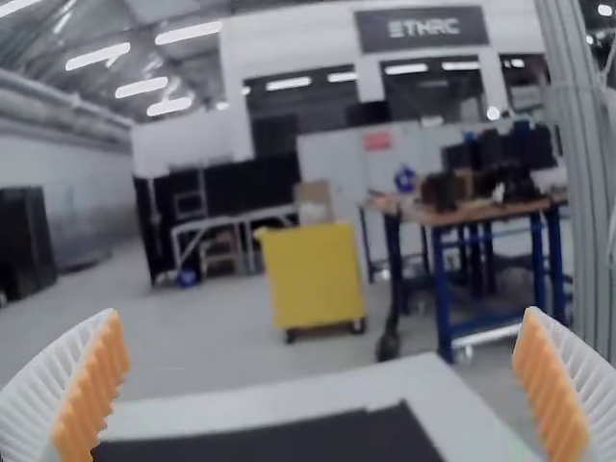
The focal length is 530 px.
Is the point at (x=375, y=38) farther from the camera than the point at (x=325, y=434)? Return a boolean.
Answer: True
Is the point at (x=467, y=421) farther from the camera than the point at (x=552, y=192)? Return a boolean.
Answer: False
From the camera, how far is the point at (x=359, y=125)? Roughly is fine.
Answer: 6.2 m.
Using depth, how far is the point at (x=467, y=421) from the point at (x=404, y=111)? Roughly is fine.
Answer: 5.7 m.
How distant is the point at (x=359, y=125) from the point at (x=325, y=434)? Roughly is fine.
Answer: 5.6 m.
